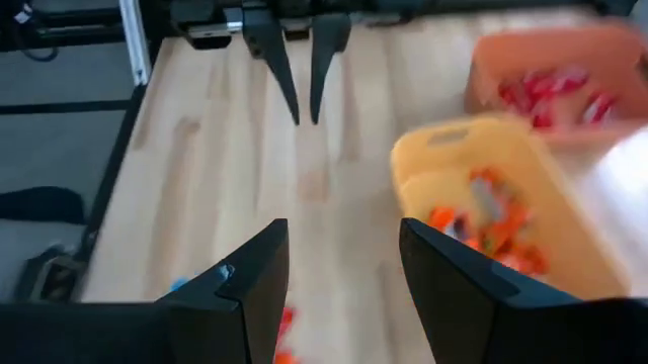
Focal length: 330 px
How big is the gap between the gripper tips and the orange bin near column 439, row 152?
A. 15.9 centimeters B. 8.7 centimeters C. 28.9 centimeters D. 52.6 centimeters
C
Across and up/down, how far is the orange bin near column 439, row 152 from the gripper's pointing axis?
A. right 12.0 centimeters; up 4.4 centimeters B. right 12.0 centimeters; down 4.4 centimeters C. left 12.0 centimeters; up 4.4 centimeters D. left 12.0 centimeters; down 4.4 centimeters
B
